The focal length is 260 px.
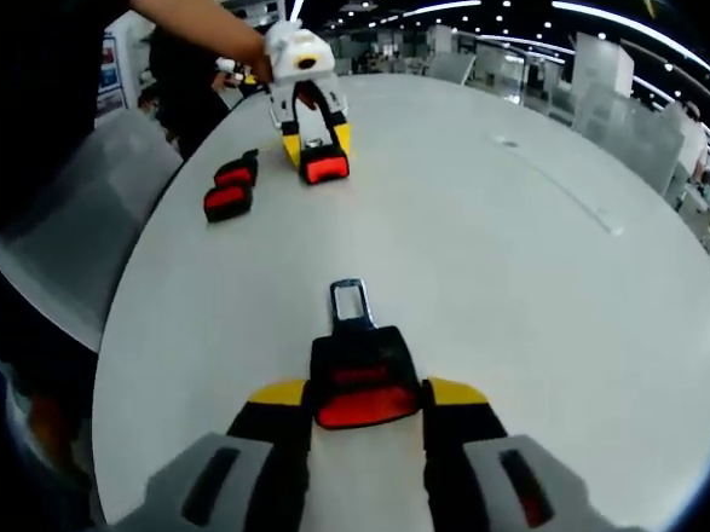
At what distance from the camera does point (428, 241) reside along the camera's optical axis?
0.200 m

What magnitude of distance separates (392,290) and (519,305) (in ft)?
0.304

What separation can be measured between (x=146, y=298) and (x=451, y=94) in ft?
3.306

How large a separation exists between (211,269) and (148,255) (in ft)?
0.382

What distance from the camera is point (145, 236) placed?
250 mm

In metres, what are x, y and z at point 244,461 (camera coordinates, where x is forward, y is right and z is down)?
(0.048, -0.029, 0.051)

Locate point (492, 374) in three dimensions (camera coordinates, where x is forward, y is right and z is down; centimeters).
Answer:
(12.2, 7.9, 6.2)

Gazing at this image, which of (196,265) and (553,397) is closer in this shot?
(553,397)

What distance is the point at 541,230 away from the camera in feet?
0.669

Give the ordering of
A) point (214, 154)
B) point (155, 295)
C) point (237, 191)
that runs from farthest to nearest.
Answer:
point (214, 154) → point (237, 191) → point (155, 295)

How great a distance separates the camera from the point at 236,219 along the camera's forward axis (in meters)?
0.244

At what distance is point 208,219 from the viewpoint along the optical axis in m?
0.234

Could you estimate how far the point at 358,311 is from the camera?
160 millimetres

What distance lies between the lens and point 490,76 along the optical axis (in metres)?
3.827

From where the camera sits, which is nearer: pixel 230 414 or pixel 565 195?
pixel 230 414

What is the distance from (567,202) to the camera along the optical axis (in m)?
0.242

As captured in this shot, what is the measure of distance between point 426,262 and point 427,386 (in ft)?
0.339

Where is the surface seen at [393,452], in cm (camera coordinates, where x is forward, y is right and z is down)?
(10.0, 1.9, 9.2)

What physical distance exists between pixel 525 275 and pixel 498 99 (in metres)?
1.052

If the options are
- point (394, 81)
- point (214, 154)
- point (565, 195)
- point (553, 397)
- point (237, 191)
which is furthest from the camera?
point (394, 81)

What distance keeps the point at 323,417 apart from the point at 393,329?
5.9 cm

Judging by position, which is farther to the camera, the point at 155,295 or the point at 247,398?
the point at 155,295

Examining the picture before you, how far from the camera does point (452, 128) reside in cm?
41.6
